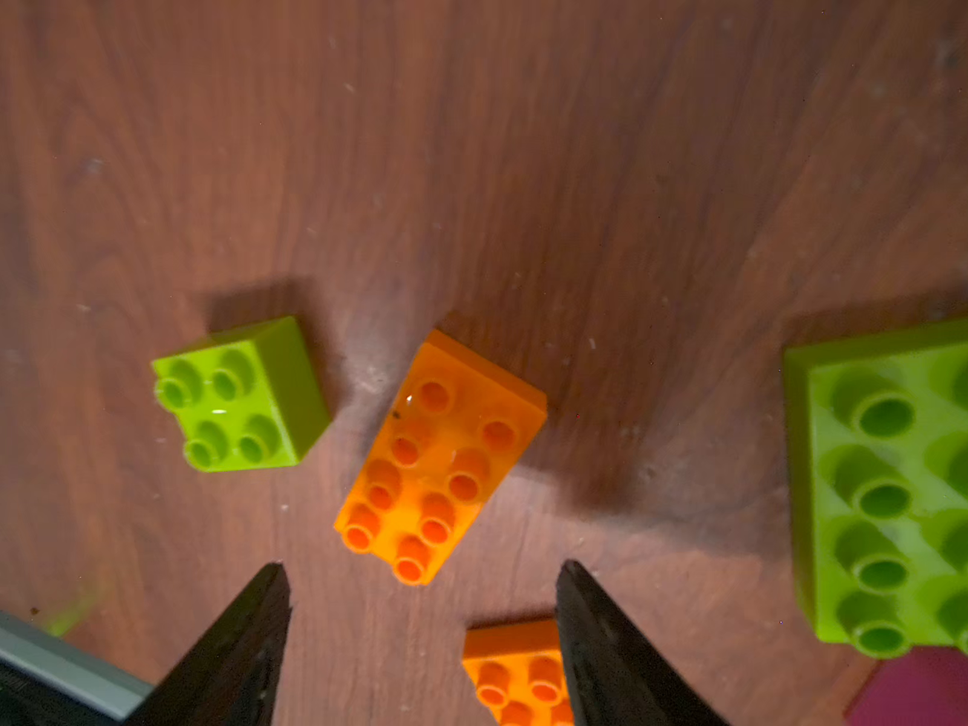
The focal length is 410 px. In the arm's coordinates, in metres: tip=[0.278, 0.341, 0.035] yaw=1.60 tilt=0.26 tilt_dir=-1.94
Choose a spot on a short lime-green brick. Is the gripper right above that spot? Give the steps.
Short lime-green brick: at (240, 395)
Where the gripper would land: (439, 551)
Offset right in the image ≈ -0.047 m
Offset up in the image ≈ 0.038 m
Image right, in the arm's axes = (cos(yaw), sin(yaw)) = (cos(1.60), sin(1.60)) = (-0.029, 1.000)
Image up, in the arm's axes = (-sin(yaw), cos(yaw)) = (-1.000, -0.029)
Move = offset right * image right + offset up * image up = -0.047 * (-0.029, 1.000) + 0.038 * (-1.000, -0.029) = (-0.037, -0.048) m
New position = tip + move = (0.278, 0.341) + (-0.037, -0.048) = (0.241, 0.293) m
Distance to move = sqrt((-0.037)^2 + (-0.048)^2) = 0.061 m
Lined up (within 0.02 m)? 0.061 >= 0.02, so no
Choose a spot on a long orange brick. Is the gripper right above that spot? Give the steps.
Long orange brick: at (443, 460)
Where the gripper would land: (439, 551)
Offset right in the image ≈ 0.000 m
Offset up in the image ≈ 0.023 m
Image right, in the arm's axes = (cos(yaw), sin(yaw)) = (cos(1.60), sin(1.60)) = (-0.029, 1.000)
Image up, in the arm's axes = (-sin(yaw), cos(yaw)) = (-1.000, -0.029)
Move = offset right * image right + offset up * image up = 0.000 * (-0.029, 1.000) + 0.023 * (-1.000, -0.029) = (-0.023, -0.001) m
New position = tip + move = (0.278, 0.341) + (-0.023, -0.001) = (0.255, 0.340) m
Distance to move = sqrt((-0.023)^2 + (-0.001)^2) = 0.023 m
Lined up (within 0.02 m)? 0.023 >= 0.02, so no
